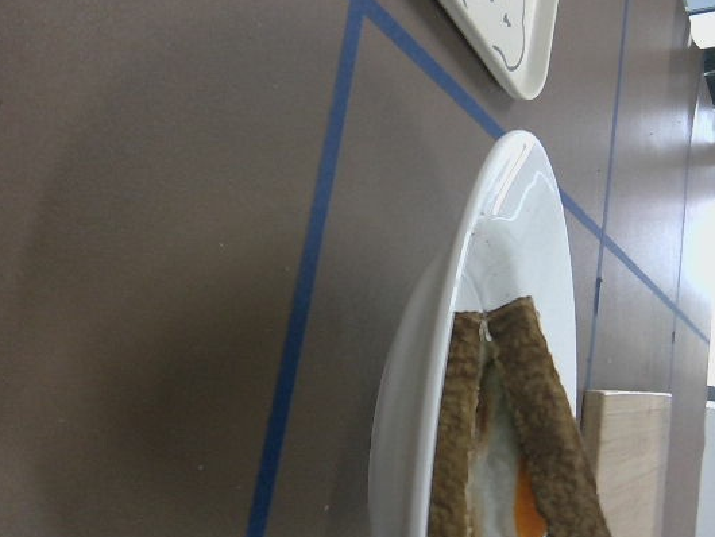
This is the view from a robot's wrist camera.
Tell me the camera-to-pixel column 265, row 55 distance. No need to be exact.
224 mm
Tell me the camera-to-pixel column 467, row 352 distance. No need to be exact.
167 mm
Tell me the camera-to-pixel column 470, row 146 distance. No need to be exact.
361 mm
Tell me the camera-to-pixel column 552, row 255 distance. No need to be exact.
291 mm
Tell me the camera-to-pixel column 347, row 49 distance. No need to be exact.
263 mm
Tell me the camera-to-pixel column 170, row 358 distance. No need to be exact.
199 mm
